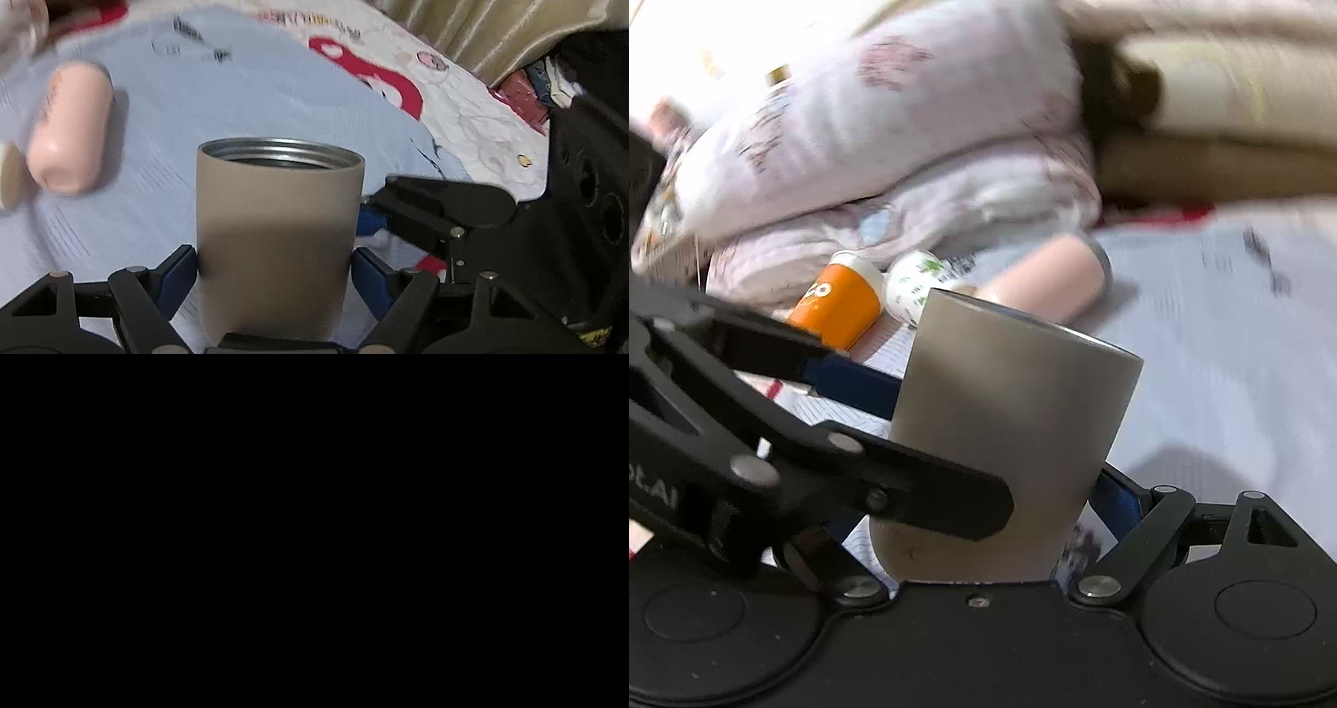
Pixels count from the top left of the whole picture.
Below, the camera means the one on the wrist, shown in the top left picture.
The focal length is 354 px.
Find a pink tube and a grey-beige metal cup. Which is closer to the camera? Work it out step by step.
Pink tube: pixel (71, 129), depth ≈ 22.3 cm
Grey-beige metal cup: pixel (278, 228), depth ≈ 12.0 cm
Comparison: 12.0 < 22.3
Closer to the camera: grey-beige metal cup
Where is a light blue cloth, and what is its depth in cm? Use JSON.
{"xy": [172, 90], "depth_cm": 35.7}
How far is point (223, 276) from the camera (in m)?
0.129
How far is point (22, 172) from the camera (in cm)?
23.7
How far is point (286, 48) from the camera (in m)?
0.479
